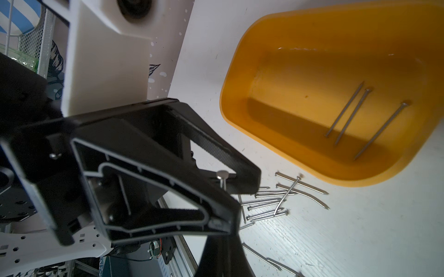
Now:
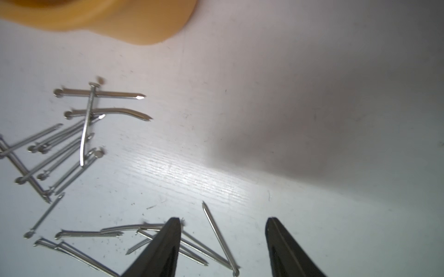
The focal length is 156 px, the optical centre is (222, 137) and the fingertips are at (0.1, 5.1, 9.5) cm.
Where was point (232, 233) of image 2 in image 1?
out of view
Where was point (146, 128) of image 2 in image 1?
[323, 212]
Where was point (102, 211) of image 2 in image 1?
[273, 245]
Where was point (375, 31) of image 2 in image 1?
out of view
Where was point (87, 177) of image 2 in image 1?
[272, 221]
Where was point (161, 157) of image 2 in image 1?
[329, 235]
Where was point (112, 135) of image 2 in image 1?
[297, 205]
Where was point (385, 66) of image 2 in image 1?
out of view
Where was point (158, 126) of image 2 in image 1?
[332, 215]
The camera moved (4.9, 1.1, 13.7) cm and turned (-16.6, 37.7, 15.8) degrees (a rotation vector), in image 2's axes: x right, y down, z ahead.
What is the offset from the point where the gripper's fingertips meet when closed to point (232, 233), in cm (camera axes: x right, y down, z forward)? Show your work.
Same point in image 1: out of view, so can't triangulate
Depth: about 14.3 cm
Right of the camera: about 0.9 cm
Down from the camera: about 8.3 cm
Offset = (right, down, depth) - fingertips = (0.9, 8.3, 14.3) - (0.1, 5.1, 9.5) = (0.8, 3.2, 4.8) cm
Is that point where the fingertips would close? no
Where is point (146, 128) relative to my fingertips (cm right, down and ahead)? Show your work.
Same point in image 1: (323, 212)
Lens distortion: small
Corrected for the turn = (323, 212) rotated by (16.6, -37.7, -15.8) degrees = (214, 143)
Disparity in x = 214 - 146 = 68 px
Pixels from centre = 214 - 222 = -8 px
Depth = (focal length * move right - pixels from centre * move ahead) / disparity = (156 * 4.9 - (-8) * 13.7) / 68 = (764.4 - (-109.6)) / 68 = 874 / 68 = 12.9 cm
Right of the camera = (x - centre x) * depth / focal length = (146 - 222) * 12.9 / 156 = -6.3 cm
Down from the camera = (y - centre y) * depth / focal length = (128 - 137) * 12.9 / 156 = -0.7 cm
Offset = (right, down, depth) - fingertips = (-6.3, -0.7, 12.9) - (0.1, 5.1, 9.5) = (-6.4, -5.8, 3.4) cm
Is that point where the fingertips would close? no
